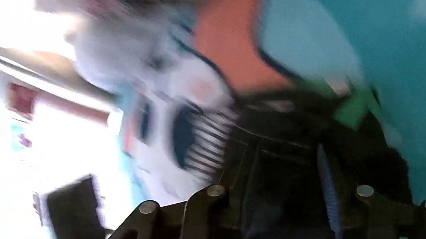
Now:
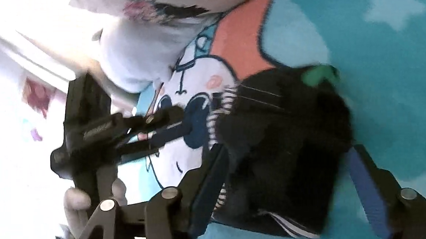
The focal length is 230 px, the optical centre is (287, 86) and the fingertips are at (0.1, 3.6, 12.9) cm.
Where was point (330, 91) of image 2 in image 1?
[373, 129]
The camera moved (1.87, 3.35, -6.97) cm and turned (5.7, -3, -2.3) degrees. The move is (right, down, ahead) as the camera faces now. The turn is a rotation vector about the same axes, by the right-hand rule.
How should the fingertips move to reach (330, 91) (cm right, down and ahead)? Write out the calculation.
Same point in image 1: (373, 129)
Lens distortion: small
Without the rotation = (373, 129) rotated by (-5.7, 3, 2.3) degrees = (387, 158)
Shift in y = 158 - 91 = 67 px
Pixels from centre = 158 - 86 = 72 px
Depth = (focal length * move down - pixels from centre * move ahead) / shift = (230 * 3.35 - 72 * (-6.97)) / 67 = (770.5 - (-501.84)) / 67 = 1272.34 / 67 = 19.0 cm
Right of the camera = (x - centre x) * depth / focal length = (330 - 287) * 19.0 / 230 = 3.6 cm
Down from the camera = (y - centre y) * depth / focal length = (91 - 86) * 19.0 / 230 = 0.4 cm
Offset = (right, down, depth) - fingertips = (3.6, 0.4, 19.0) - (0.1, 3.6, 12.9) = (3.5, -3.2, 6.1) cm
Between the fingers? no
